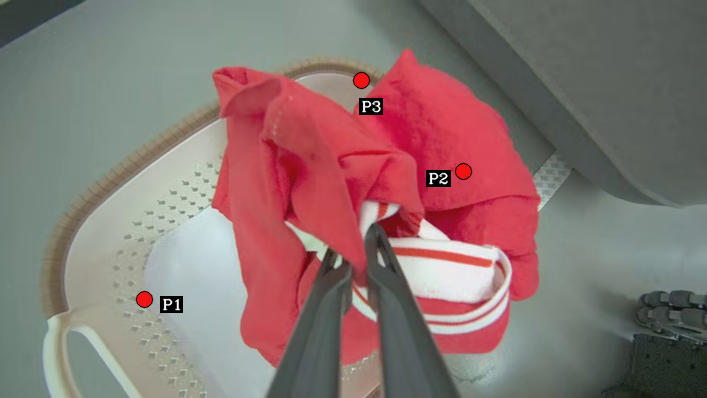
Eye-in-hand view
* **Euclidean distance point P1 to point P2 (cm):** 28.6
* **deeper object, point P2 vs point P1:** point P1
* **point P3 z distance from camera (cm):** 23.1
